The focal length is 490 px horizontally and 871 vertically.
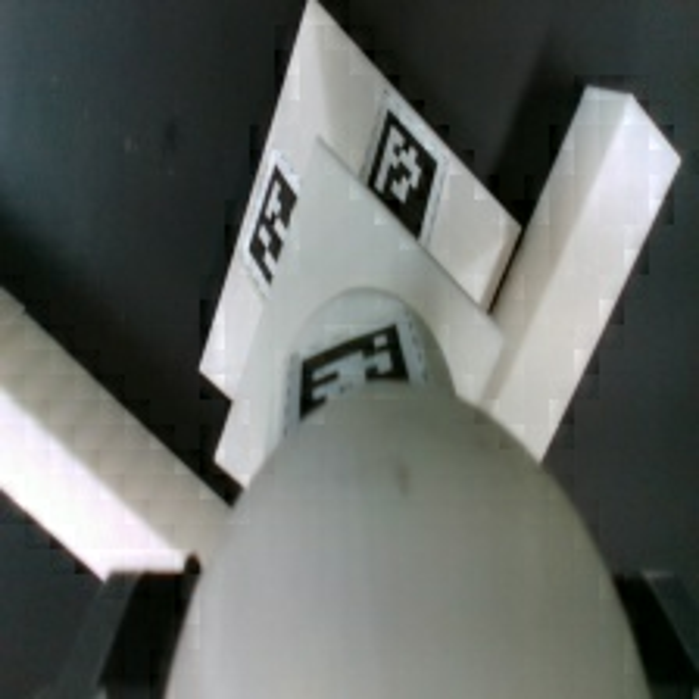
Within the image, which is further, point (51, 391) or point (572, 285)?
point (51, 391)

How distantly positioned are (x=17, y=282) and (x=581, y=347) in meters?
0.202

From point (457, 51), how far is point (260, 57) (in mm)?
69

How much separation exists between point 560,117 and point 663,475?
9.6 centimetres

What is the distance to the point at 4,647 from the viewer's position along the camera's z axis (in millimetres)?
212

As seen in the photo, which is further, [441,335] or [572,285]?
[572,285]

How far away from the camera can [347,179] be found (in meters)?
0.119

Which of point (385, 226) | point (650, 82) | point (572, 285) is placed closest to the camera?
point (385, 226)

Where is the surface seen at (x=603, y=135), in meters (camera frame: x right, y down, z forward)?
(0.075, -0.035, 0.149)

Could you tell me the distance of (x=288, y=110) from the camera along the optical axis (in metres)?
0.164

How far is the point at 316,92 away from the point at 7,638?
18.7cm

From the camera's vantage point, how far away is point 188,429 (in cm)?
19.7

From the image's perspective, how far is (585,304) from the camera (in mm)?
155

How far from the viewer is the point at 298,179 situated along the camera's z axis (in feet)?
0.532

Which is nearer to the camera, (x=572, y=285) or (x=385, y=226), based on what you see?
(x=385, y=226)

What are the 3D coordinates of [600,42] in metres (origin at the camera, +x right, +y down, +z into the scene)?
(0.086, -0.059, 0.172)

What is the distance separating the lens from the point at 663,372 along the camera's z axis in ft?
0.637

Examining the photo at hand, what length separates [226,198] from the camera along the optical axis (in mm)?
181

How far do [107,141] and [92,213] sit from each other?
0.017m

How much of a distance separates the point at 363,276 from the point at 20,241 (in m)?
0.141

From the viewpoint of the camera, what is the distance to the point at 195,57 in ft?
0.567

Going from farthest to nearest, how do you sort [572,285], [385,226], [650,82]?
[650,82] → [572,285] → [385,226]

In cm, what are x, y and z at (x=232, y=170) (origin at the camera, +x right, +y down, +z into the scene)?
(-4.4, -3.6, 18.0)
